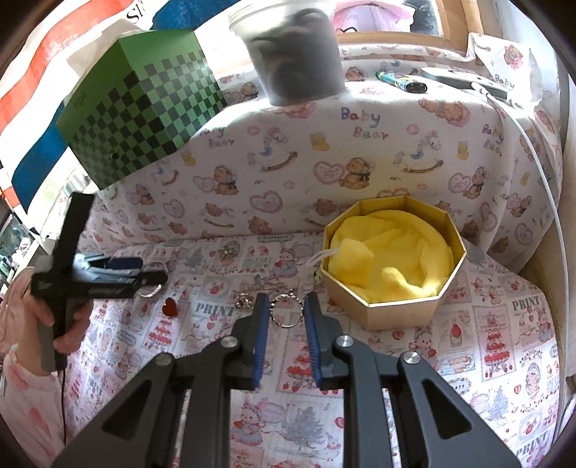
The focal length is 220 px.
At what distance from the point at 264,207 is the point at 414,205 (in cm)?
15.7

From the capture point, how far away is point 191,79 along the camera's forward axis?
17.4cm

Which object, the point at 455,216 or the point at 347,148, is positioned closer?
the point at 347,148

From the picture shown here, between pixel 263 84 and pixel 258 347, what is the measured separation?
204 mm

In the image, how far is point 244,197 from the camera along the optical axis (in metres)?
0.229

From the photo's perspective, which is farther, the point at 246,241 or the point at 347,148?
the point at 246,241

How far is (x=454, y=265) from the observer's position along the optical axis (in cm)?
14.0

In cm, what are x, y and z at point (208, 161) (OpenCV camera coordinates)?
(-7.8, -8.1, 19.9)

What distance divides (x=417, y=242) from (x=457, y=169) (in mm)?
81

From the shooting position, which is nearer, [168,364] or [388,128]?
[168,364]

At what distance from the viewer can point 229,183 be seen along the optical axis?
0.217 m

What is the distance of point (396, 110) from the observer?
12.9 centimetres

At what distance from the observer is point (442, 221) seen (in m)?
0.164

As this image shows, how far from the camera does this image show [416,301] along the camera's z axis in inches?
4.67

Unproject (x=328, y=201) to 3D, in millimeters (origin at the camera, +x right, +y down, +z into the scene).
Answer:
(42, -41, 216)

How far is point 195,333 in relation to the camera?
20.1 centimetres

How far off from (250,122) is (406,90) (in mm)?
137

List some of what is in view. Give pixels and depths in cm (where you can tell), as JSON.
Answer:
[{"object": "yellow-lined box", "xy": [392, 306], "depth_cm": 12.5}, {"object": "beaded ring", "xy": [287, 314]}, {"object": "worktop", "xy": [485, 360]}]
